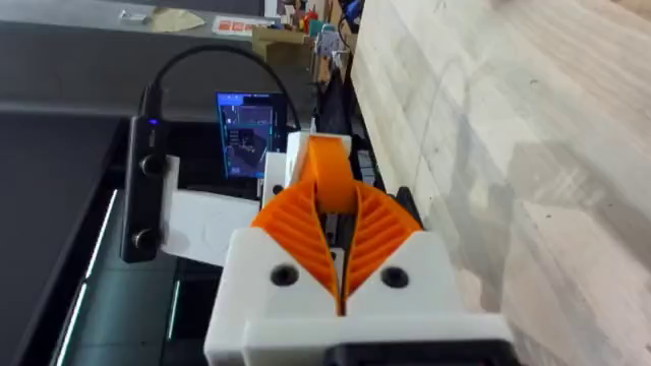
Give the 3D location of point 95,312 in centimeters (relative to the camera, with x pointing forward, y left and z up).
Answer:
(296.4, 187.3, -107.8)

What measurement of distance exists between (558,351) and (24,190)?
310.0cm

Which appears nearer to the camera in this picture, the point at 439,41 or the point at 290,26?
the point at 439,41

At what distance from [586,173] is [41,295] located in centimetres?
266.5

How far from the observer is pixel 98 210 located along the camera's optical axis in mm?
2736

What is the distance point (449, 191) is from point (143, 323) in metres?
3.317

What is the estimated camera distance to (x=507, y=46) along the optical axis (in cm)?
30.7

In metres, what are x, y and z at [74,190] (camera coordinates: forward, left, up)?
(2.570, 1.764, -0.089)

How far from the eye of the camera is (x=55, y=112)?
286.8 cm

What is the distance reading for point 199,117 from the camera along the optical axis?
10.602 feet

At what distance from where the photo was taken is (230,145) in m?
2.141

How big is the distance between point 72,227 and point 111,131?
903 mm

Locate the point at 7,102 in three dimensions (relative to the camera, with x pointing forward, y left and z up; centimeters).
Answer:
(278.4, 241.3, 56.8)

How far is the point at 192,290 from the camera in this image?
331.2 cm

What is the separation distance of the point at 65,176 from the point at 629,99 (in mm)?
3147

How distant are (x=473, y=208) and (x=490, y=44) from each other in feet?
0.487

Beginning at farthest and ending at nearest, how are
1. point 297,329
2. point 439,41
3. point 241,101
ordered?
point 241,101
point 439,41
point 297,329

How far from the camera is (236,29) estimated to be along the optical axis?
3078 mm

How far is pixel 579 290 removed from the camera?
0.227 metres

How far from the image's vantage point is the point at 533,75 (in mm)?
276

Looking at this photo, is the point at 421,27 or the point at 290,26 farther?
the point at 290,26

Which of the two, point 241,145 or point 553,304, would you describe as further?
point 241,145

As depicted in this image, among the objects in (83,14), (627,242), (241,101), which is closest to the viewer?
(627,242)
